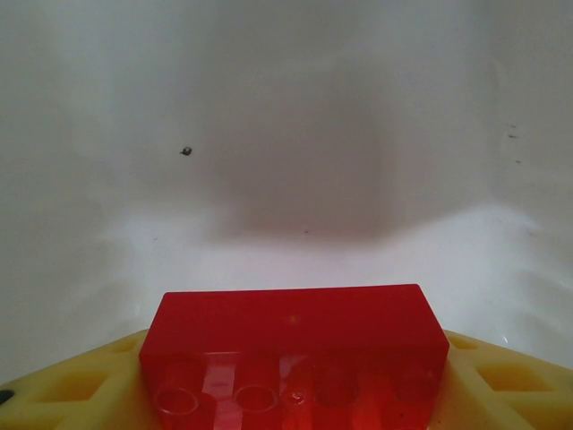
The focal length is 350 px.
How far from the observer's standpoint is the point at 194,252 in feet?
0.414

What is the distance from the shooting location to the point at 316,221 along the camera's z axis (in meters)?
0.122

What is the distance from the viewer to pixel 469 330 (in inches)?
5.01

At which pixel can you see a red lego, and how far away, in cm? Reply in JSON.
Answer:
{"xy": [291, 336], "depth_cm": 7.1}

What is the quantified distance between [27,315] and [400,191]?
127mm

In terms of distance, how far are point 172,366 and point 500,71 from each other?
11.9 cm

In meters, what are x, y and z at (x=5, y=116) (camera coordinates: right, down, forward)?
(-0.074, -0.026, 0.090)

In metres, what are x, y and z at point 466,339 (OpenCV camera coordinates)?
(0.042, 0.030, 0.082)

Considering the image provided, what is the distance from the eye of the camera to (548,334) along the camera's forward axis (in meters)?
0.110

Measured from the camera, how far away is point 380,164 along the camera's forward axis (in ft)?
0.381

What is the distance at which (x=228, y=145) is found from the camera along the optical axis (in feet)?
0.384

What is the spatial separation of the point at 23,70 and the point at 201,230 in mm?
69

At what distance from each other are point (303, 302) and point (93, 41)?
102 mm

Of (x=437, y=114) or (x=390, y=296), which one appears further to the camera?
(x=437, y=114)

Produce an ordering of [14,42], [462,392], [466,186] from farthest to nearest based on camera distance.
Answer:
1. [466,186]
2. [14,42]
3. [462,392]

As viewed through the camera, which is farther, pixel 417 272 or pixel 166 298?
pixel 417 272

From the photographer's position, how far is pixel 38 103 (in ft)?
0.327

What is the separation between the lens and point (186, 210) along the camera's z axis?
123 millimetres
